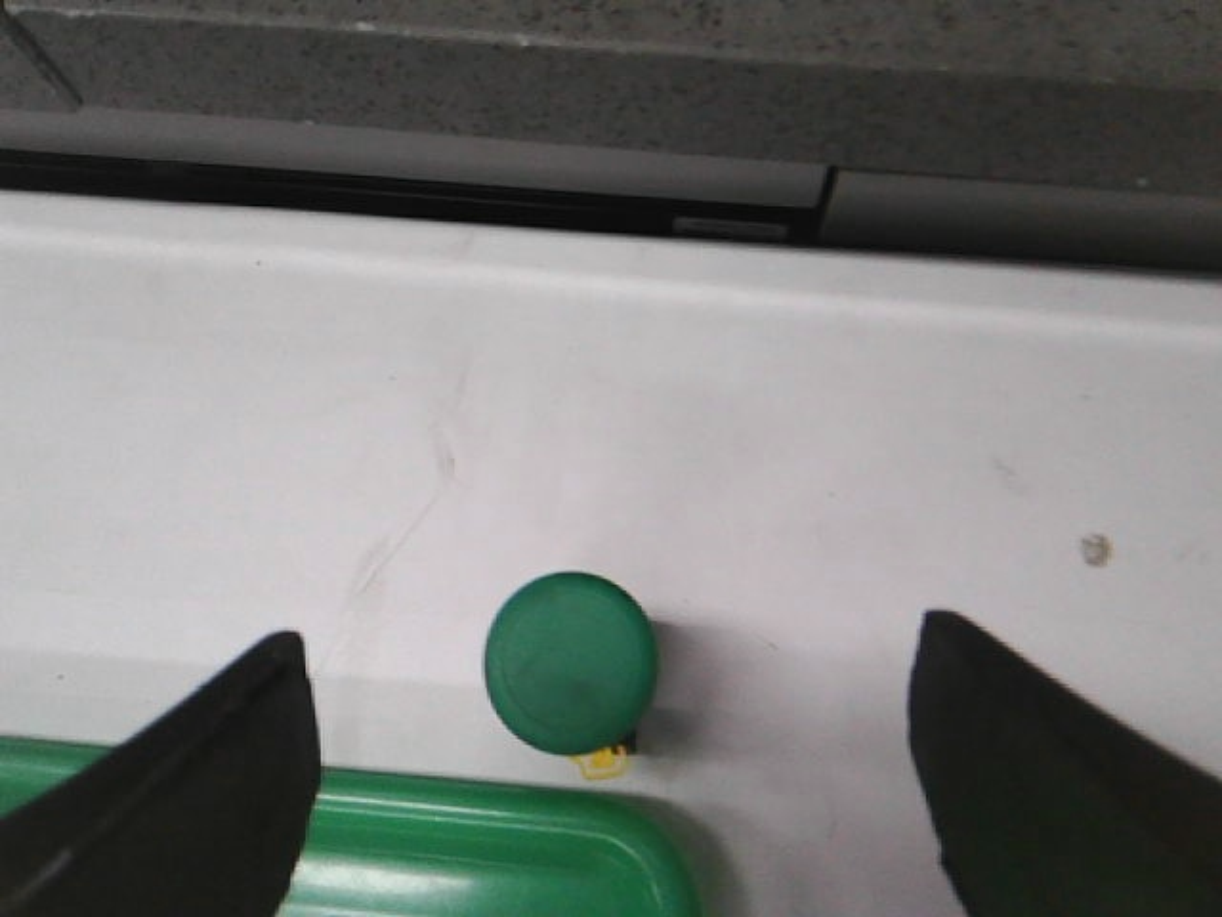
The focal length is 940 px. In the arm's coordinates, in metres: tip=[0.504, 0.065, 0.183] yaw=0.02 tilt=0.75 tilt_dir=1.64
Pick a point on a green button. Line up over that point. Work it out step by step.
Green button: at (569, 654)
Spot straight below the gripper: (654, 770)
Gap right in the picture ≈ -0.016 m
Gap up in the picture ≈ 0.019 m
Picture right, in the arm's axes = (cos(yaw), sin(yaw)) = (cos(0.02), sin(0.02)) = (1.000, 0.020)
Picture up, in the arm's axes = (-sin(yaw), cos(yaw)) = (-0.020, 1.000)
Move = gap right · picture right + gap up · picture up = -0.016 · (1.000, 0.020) + 0.019 · (-0.020, 1.000) = (-0.016, 0.019) m
New position = tip + move = (0.504, 0.065) + (-0.016, 0.019) = (0.488, 0.084) m
Distance to move = √((-0.016)² + 0.019²) = 0.025 m
Lined up before moving (within 0.02 m)? 0.025 ≥ 0.02, so no
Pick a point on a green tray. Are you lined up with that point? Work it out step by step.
Green tray: at (396, 845)
Spot straight below the gripper: (654, 770)
Gap right in the picture ≈ -0.069 m
Gap up in the picture ≈ -0.018 m
Picture right, in the arm's axes = (cos(yaw), sin(yaw)) = (cos(0.02), sin(0.02)) = (1.000, 0.020)
Picture up, in the arm's axes = (-sin(yaw), cos(yaw)) = (-0.020, 1.000)
Move = gap right · picture right + gap up · picture up = -0.069 · (1.000, 0.020) + (-0.018) · (-0.020, 1.000) = (-0.069, -0.019) m
New position = tip + move = (0.504, 0.065) + (-0.069, -0.019) = (0.435, 0.046) m
Distance to move = √((-0.069)² + (-0.019)²) = 0.072 m
Lined up (within 0.02 m)? 0.072 ≥ 0.02, so no
